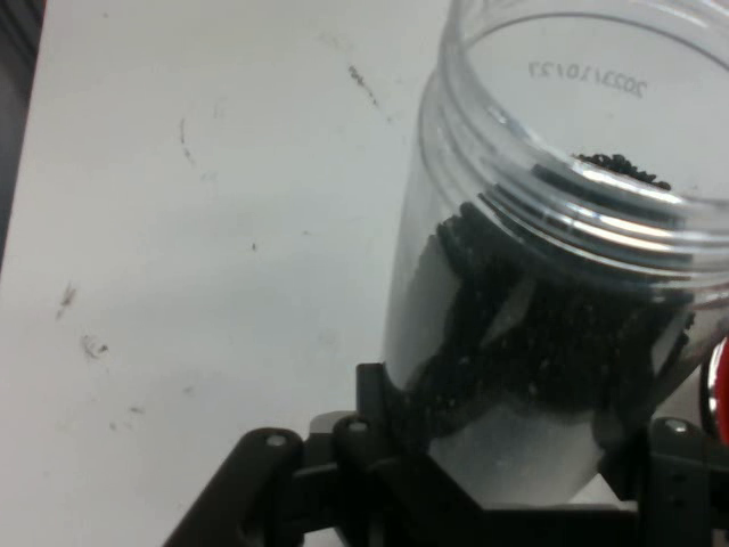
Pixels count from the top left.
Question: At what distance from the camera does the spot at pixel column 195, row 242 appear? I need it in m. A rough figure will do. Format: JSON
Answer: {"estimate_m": 0.38}

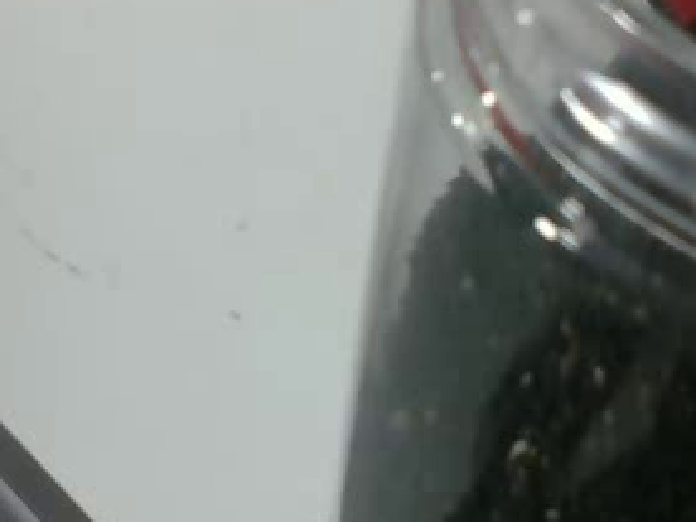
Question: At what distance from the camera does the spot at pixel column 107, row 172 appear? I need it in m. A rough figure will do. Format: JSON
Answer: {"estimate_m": 0.45}

